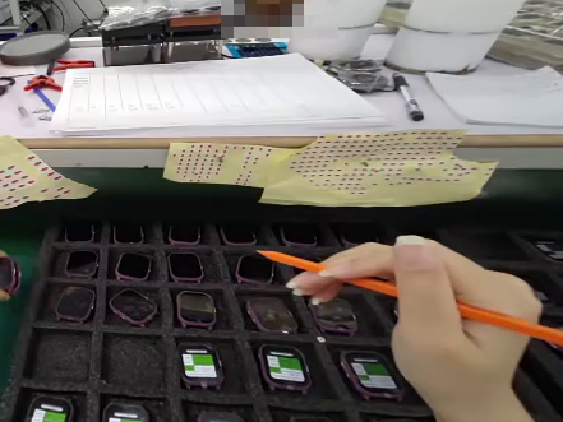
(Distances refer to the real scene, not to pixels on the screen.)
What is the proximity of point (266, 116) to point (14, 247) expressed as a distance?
0.722 meters

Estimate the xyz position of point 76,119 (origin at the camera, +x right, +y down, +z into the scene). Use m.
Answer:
(-0.181, -0.116, 0.353)

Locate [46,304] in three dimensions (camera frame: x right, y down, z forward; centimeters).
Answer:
(-24.0, 14.5, 41.0)

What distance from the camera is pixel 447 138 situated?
1.429 ft

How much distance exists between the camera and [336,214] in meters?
0.643

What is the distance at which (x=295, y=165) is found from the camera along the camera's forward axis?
16.79 inches

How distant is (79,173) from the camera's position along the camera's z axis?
0.649 metres

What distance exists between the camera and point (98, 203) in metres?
0.557

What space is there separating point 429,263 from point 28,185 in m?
0.348

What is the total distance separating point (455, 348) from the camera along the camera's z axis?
0.225m

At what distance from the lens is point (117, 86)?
1.408 ft

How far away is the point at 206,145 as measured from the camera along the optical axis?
38.3cm

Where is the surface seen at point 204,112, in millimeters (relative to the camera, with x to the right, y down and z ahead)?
(-65, -126, 401)

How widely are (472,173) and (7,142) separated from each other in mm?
425

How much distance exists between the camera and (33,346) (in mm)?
370
